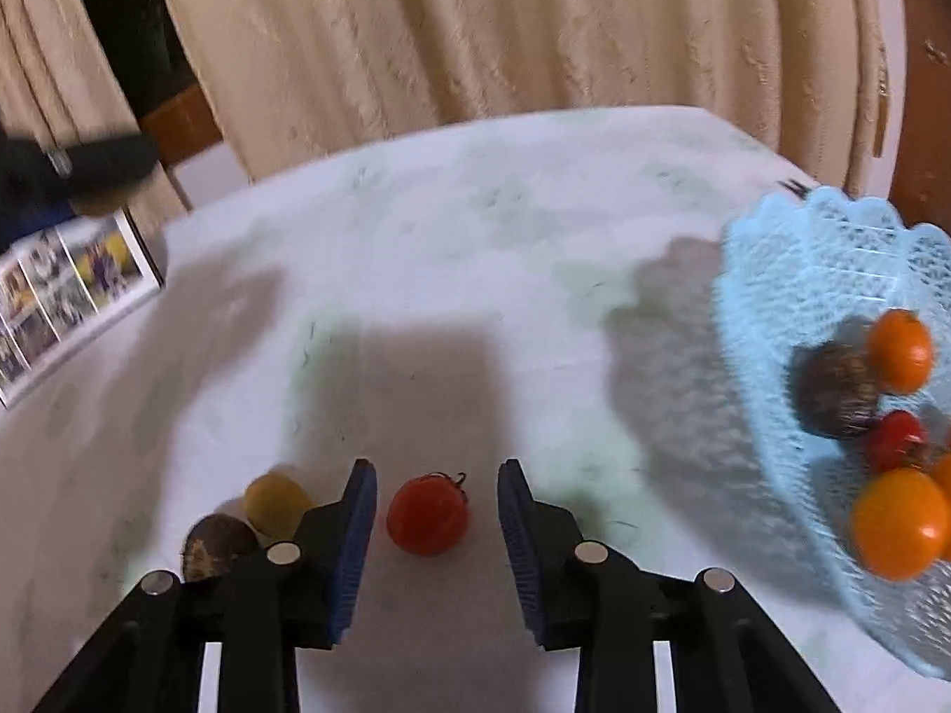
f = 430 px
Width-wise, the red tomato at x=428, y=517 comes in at 25mm.
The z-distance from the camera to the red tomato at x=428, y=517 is 128mm.
